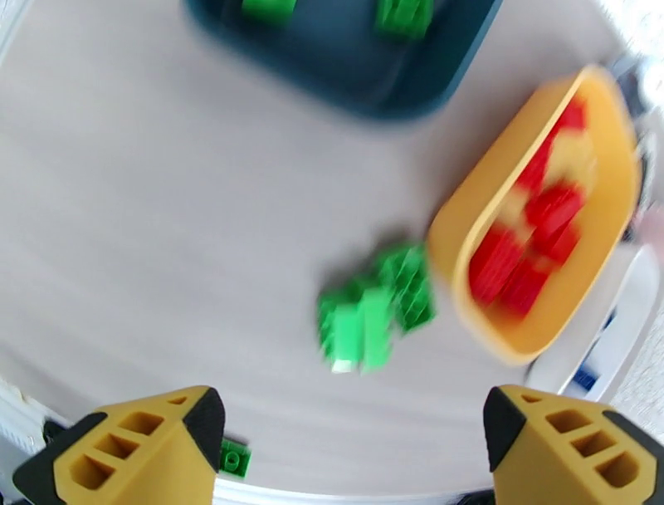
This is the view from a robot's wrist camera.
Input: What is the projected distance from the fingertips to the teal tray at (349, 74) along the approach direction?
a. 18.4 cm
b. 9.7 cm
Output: a.
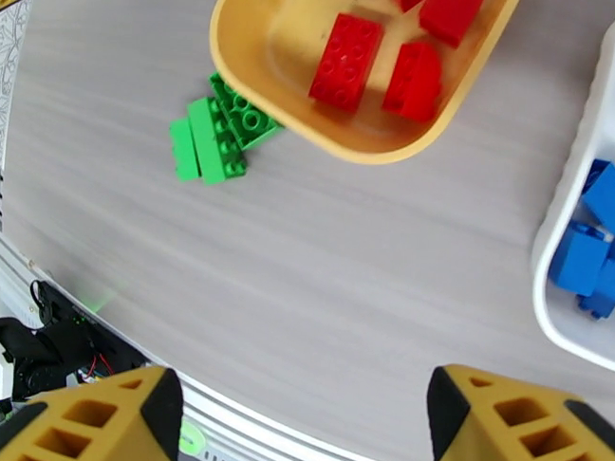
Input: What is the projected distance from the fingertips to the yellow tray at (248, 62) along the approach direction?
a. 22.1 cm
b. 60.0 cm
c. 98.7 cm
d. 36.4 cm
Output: a.
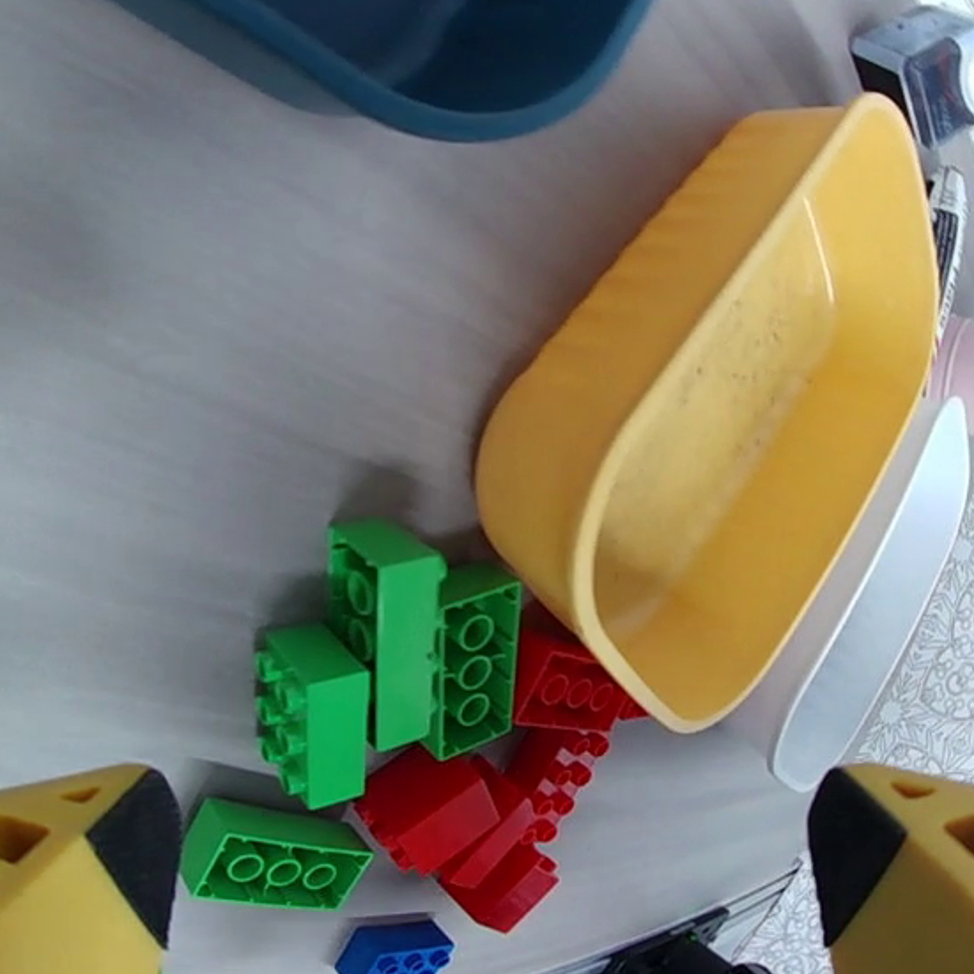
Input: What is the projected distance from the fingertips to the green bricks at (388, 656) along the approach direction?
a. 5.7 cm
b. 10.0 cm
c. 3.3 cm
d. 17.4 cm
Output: b.
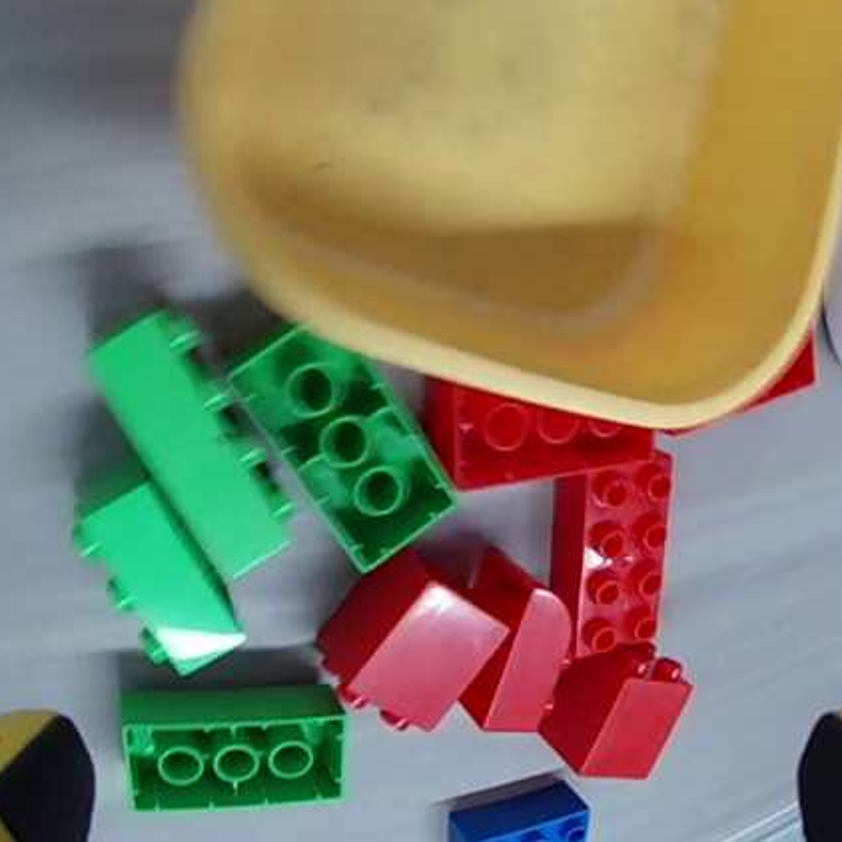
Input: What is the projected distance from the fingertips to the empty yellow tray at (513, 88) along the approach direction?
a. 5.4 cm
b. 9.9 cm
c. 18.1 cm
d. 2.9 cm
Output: c.
